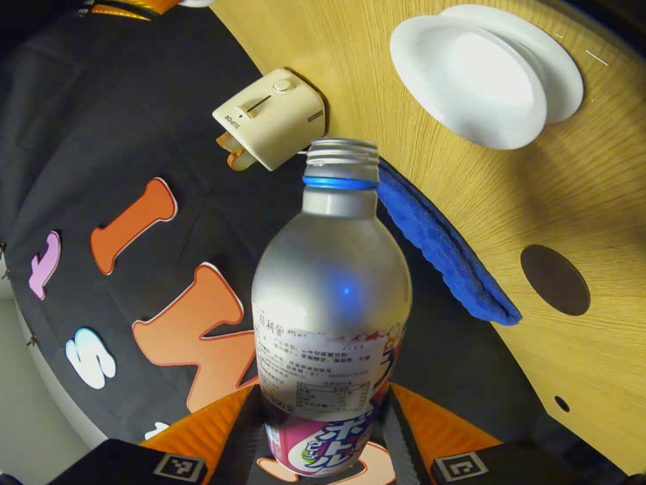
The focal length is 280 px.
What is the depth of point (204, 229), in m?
0.560
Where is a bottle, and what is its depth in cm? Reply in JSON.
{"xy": [330, 289], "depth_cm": 8.2}
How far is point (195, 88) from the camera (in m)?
0.489
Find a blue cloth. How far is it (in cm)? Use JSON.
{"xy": [466, 273], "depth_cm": 34.4}
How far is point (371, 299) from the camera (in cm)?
8.3
